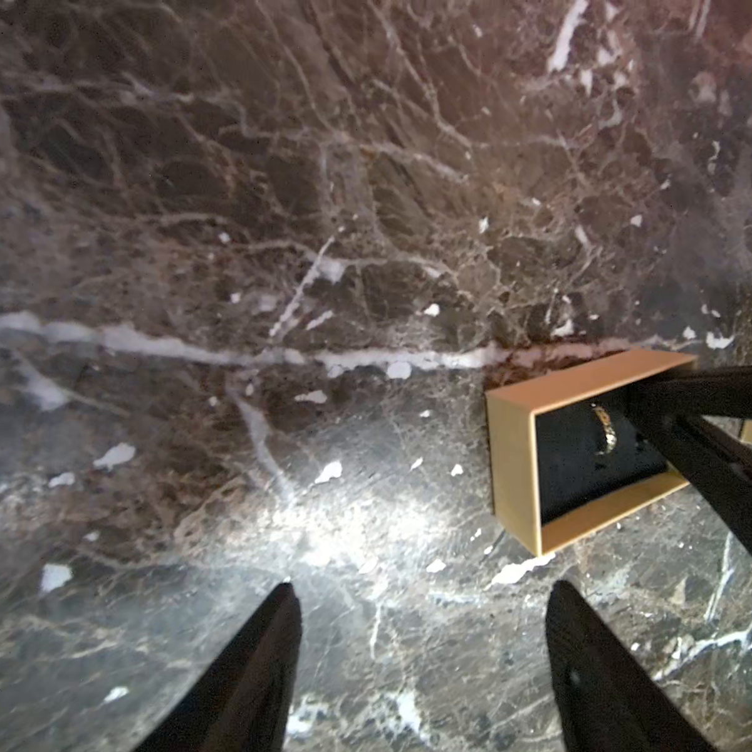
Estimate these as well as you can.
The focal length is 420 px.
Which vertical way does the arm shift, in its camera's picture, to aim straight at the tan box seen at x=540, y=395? up
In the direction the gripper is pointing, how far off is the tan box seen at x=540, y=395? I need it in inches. approx. 2.2 inches
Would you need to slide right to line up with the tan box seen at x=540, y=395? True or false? true
